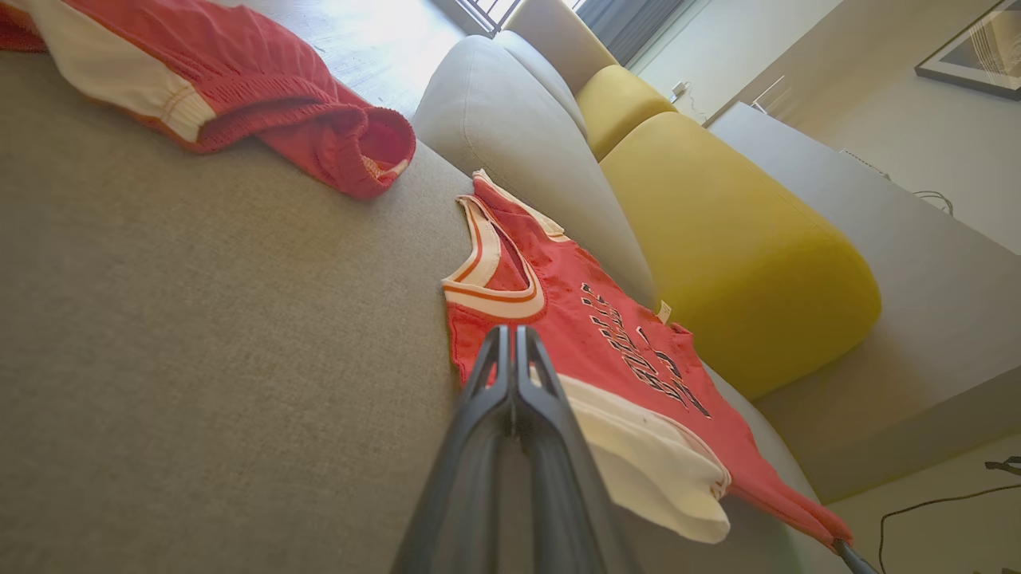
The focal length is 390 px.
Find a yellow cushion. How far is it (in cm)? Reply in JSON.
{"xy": [760, 272], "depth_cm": 72.6}
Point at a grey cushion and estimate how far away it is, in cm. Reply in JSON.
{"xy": [494, 124], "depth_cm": 71.2}
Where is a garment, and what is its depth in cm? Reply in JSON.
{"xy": [193, 62], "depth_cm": 19.5}
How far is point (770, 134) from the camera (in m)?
1.348
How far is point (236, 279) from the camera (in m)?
0.170
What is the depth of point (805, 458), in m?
0.722
